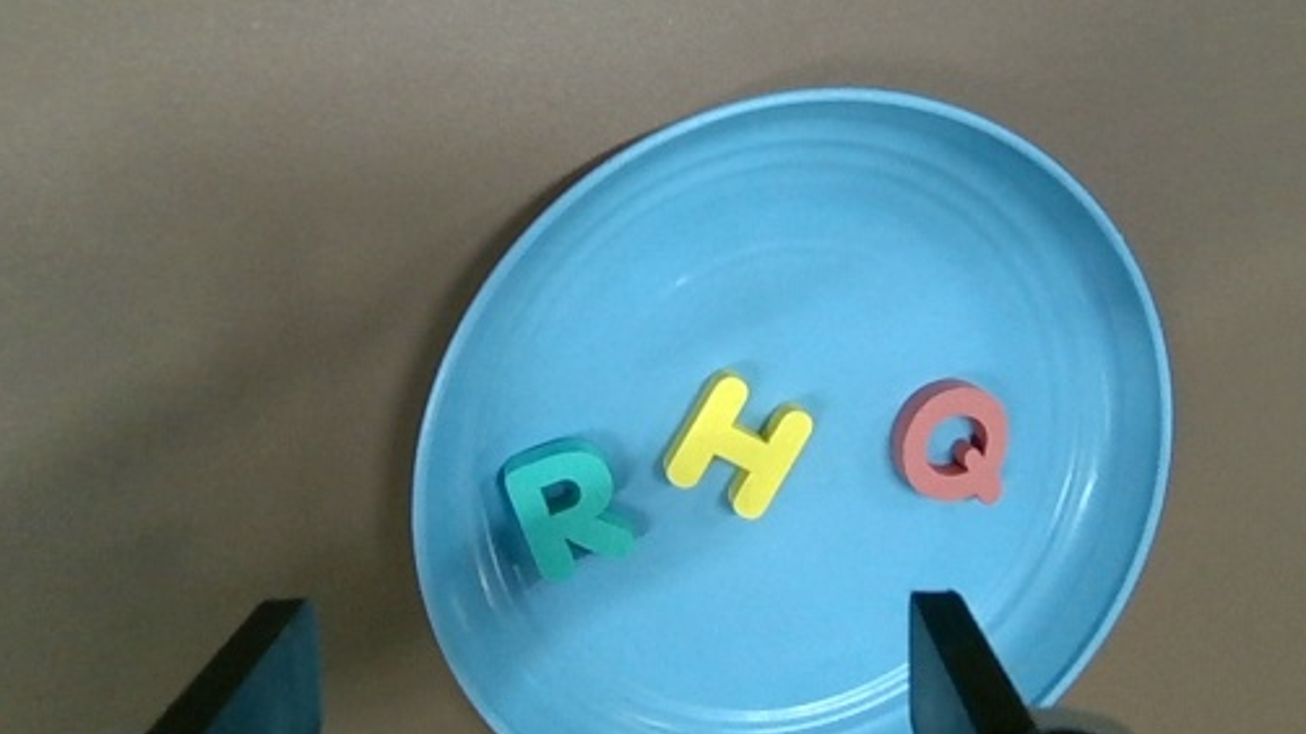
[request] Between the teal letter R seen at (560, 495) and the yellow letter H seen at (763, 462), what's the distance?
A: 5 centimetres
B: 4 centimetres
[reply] A
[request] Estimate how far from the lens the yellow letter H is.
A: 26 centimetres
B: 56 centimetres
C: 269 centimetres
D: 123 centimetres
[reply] A
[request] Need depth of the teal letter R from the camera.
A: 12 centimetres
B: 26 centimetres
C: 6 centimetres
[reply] B
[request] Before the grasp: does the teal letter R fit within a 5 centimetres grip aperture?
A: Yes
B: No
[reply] A
